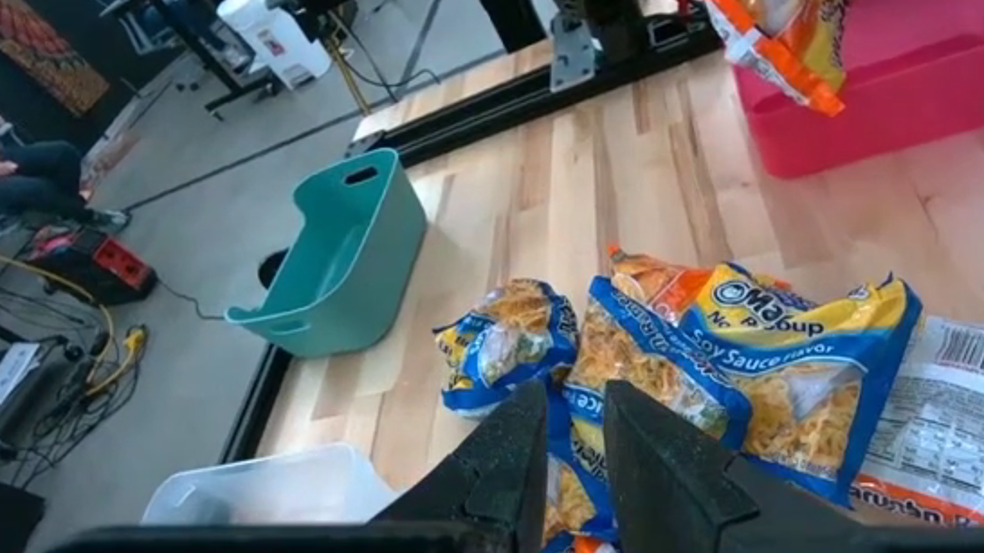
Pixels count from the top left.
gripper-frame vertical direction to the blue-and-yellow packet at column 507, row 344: down
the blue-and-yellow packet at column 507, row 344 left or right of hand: left
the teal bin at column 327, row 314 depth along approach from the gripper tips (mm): 348
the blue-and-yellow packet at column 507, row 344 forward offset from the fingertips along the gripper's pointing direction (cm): 23.0
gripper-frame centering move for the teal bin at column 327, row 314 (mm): left 171, then down 116
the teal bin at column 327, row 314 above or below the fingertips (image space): above
